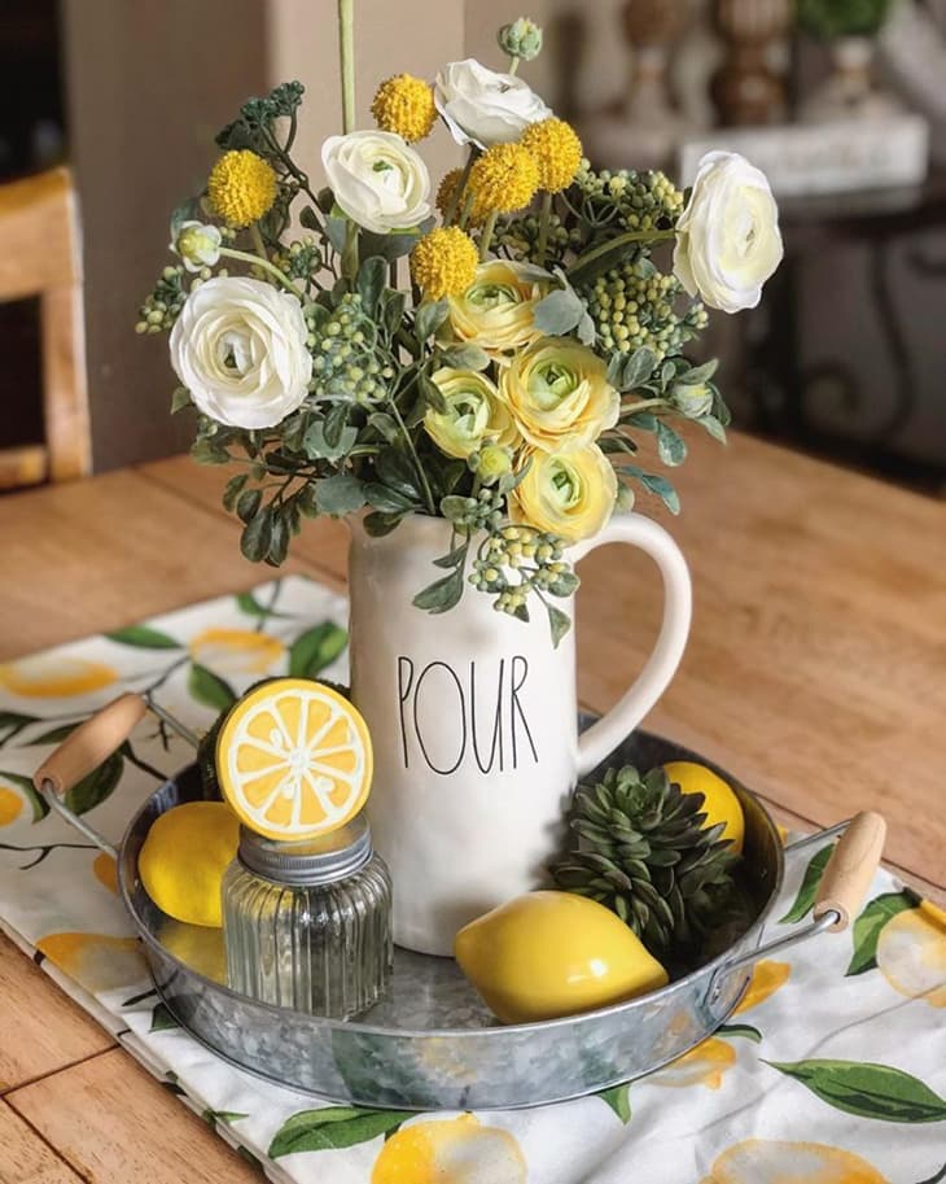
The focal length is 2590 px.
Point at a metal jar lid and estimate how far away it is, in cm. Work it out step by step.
Location: (309, 855)
Opposite edges: (240, 861), (372, 848)
Apparent size = sqrt((372 - 240)^2 + (861 - 848)^2) = 133 px
Real size ≈ 5.9 cm
Depth = focal length * real size / apparent size = 2590 * 5.9 / 133 = 114.9 cm
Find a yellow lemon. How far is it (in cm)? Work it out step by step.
Location: (552, 959)
Opposite edges: (454, 951), (661, 966)
Apparent size = sqrt((661 - 454)^2 + (966 - 951)^2) = 208 px
Real size ≈ 9.3 cm
Depth = focal length * real size / apparent size = 2590 * 9.3 / 208 = 115.8 cm
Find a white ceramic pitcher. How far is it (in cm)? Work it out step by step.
Location: (481, 724)
Opposite edges: (426, 949), (613, 518)
Apparent size = sqrt((613 - 426)^2 + (949 - 518)^2) = 470 px
Real size ≈ 22.2 cm
Depth = focal length * real size / apparent size = 2590 * 22.2 / 470 = 122.3 cm
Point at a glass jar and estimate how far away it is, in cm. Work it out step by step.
Location: (309, 921)
Opposite edges: (296, 843), (327, 1014)
Apparent size = sqrt((327 - 296)^2 + (1014 - 843)^2) = 174 px
Real size ≈ 7.8 cm
Depth = focal length * real size / apparent size = 2590 * 7.8 / 174 = 116.1 cm
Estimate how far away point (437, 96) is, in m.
1.147
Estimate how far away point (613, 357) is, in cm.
113.1
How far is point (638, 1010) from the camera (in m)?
1.138
